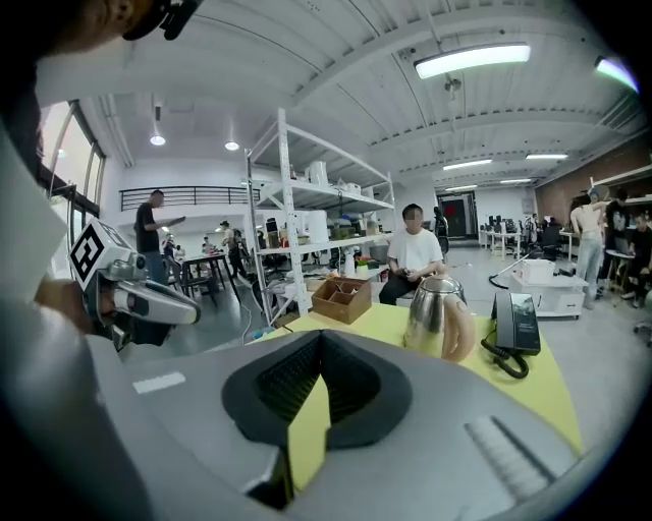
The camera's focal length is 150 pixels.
Prompt: Compute the depth of the surface at 222,164 in camera coordinates.
(A) 11.0 m
(B) 5.1 m
(C) 1.1 m
(D) 2.3 m
Response: B

Prompt: Which sits further from the lens, the surface at 320,289 or the surface at 351,165?
(A) the surface at 351,165
(B) the surface at 320,289
Response: A

Prompt: Quick one: the surface at 322,320 nearer the lens than the surface at 466,269?
(A) Yes
(B) No
Response: A

Prompt: Depth check: is the surface at 345,231 in front of the surface at 203,148 from the camera's point of view?
(A) No
(B) Yes
Response: B

